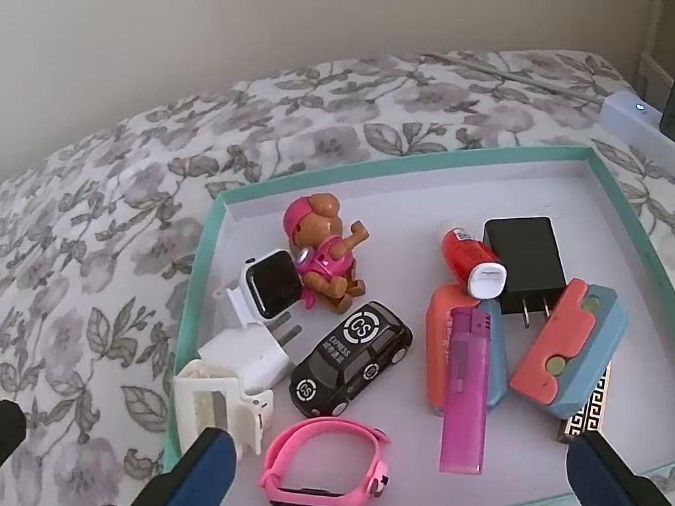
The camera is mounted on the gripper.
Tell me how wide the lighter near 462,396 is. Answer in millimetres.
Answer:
19 millimetres.
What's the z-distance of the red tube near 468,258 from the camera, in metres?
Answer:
0.203 metres.
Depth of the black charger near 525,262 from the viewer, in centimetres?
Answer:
21.8 centimetres.
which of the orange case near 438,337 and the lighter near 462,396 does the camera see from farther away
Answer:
The orange case.
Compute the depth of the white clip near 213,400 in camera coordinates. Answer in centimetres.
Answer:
18.2 centimetres.
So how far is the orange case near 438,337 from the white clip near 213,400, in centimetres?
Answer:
11.9 centimetres.
